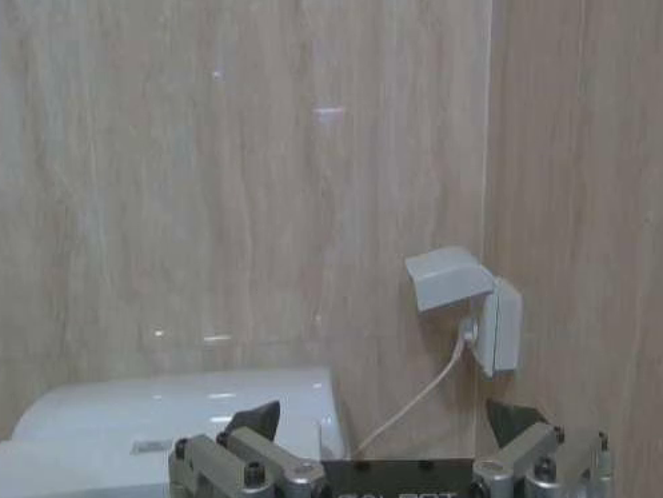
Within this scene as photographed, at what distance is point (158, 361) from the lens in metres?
0.739

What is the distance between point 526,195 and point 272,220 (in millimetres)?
391

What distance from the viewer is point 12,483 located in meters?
0.471

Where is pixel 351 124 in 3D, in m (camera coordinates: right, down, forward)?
(0.033, -0.149, 0.708)

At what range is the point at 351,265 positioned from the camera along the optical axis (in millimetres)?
733

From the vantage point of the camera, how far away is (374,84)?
0.703 m

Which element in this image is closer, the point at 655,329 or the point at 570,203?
the point at 655,329

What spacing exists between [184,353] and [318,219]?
280 mm

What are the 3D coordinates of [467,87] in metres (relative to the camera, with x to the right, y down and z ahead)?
(0.225, -0.200, 0.711)

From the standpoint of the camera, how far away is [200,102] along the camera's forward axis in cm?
69.5

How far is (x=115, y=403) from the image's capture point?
0.591 metres

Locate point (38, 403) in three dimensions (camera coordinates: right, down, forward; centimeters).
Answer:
(-40.1, 16.0, 61.6)

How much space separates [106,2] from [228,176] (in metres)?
0.252

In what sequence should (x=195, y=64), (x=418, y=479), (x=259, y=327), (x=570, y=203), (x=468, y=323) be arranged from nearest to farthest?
(x=418, y=479) → (x=570, y=203) → (x=468, y=323) → (x=195, y=64) → (x=259, y=327)

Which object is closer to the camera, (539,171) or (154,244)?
(539,171)

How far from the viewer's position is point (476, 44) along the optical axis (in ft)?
2.316

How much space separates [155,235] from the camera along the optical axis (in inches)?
28.19

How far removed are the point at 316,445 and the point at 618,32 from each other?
451mm

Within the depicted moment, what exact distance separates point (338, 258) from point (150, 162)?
12.37 inches

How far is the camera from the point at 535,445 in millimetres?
150

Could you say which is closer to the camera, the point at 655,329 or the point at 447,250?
the point at 655,329

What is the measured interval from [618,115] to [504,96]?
0.256 meters

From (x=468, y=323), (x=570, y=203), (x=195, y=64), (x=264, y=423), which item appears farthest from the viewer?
(x=195, y=64)
